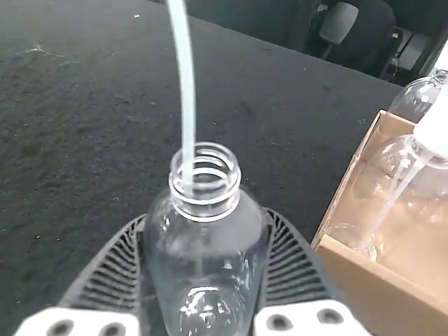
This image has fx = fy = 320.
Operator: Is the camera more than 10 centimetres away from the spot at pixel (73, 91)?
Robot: yes
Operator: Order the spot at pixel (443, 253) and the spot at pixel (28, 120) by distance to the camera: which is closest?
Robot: the spot at pixel (443, 253)
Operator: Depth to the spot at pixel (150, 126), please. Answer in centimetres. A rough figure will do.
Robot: 30 centimetres
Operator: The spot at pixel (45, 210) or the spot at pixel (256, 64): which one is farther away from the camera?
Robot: the spot at pixel (256, 64)
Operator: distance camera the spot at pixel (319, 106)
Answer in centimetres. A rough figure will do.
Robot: 34 centimetres
